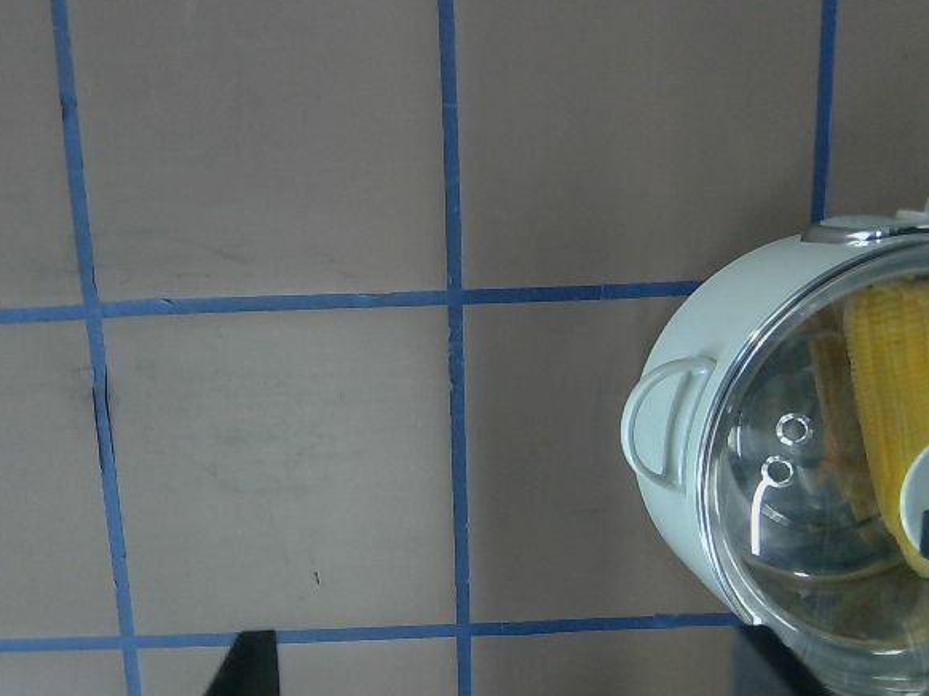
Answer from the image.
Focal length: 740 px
I need to know whether the corn located at (x=894, y=320) is less than 27 centimeters from the hand's fingertips.
(A) No
(B) Yes
A
I need to know whether the lid is less than 20 centimeters from the hand's fingertips.
(A) Yes
(B) No
B
